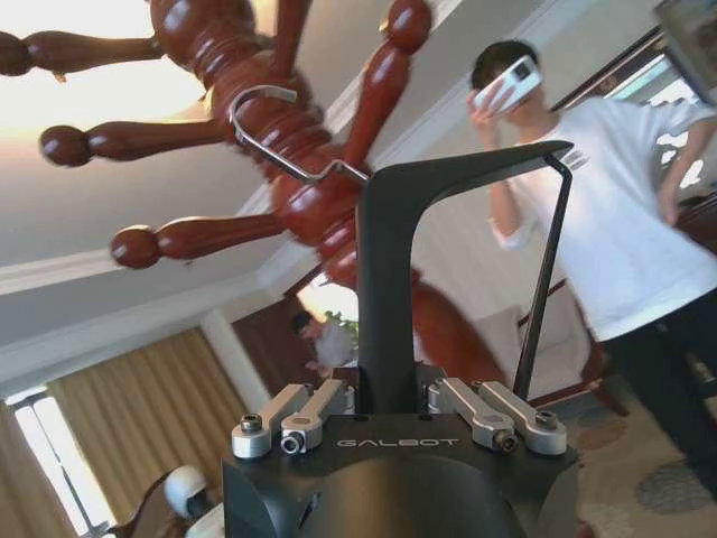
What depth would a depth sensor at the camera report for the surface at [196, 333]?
4.9 meters
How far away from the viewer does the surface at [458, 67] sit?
3.1 meters
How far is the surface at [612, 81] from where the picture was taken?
2.8 meters
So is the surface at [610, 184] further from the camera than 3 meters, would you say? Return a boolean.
false
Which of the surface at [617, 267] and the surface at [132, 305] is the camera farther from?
the surface at [132, 305]
